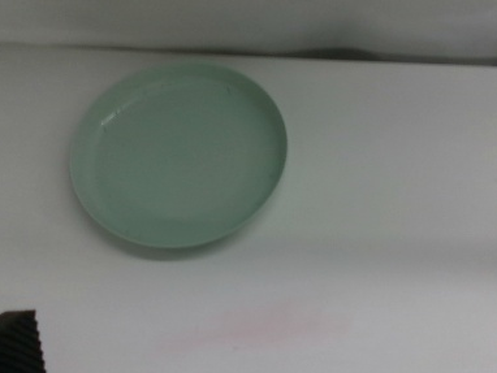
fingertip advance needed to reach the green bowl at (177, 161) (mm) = 411
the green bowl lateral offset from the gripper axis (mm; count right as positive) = -89
